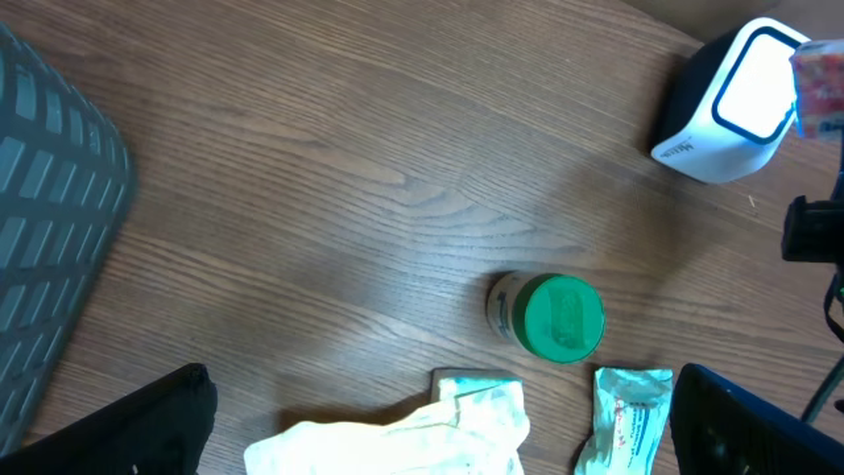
**Question:** How far laterally do the gripper fingers have to travel to be aligned with the grey basket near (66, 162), in inches? Use a full sentence.
**Answer:** Lining my fingers up with the grey basket takes a sideways move of 7.3 inches to the left.

**Question:** Measured only along the gripper's pointing direction, how far away from the fingertips is the grey basket, in inches? Use a full sentence.
**Answer:** Ignoring sideways offset, the grey basket is ahead of the fingertips along the gripper's pointing direction by 5.7 inches.

**Question:** Camera frame question: should the TCP go up or down to point at the grey basket? Use a full sentence.
**Answer:** In the gripper's camera frame, the direction toward the grey basket is up.

